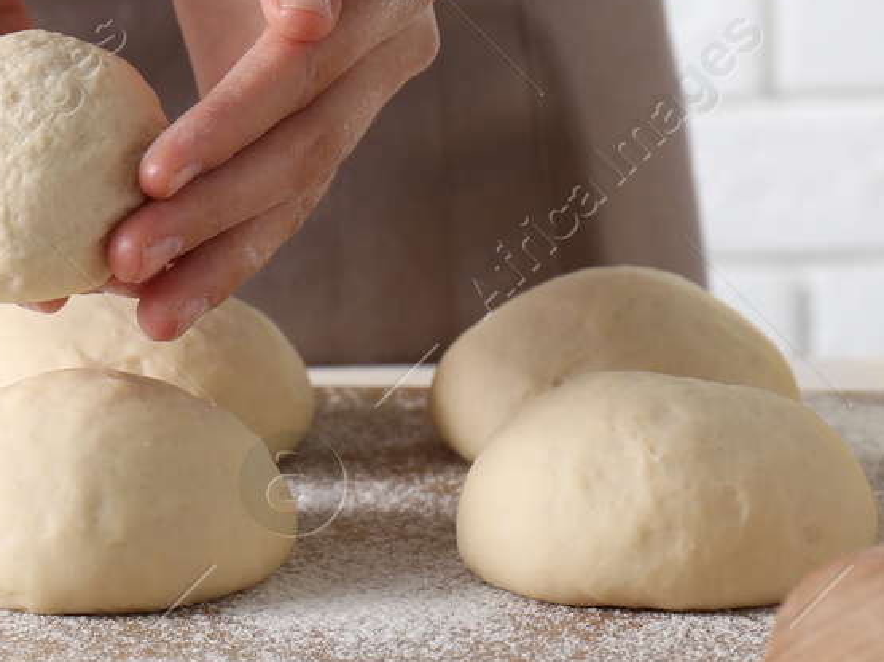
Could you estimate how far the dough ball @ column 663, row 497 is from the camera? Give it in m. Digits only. 0.715
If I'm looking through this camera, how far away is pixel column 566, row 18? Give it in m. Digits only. 0.987
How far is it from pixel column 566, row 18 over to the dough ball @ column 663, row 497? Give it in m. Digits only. 0.296
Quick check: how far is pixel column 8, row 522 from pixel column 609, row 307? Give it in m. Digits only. 0.187
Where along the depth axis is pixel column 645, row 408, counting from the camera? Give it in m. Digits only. 0.741
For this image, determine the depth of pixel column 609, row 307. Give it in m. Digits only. 0.825
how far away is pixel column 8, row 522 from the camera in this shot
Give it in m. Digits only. 0.718
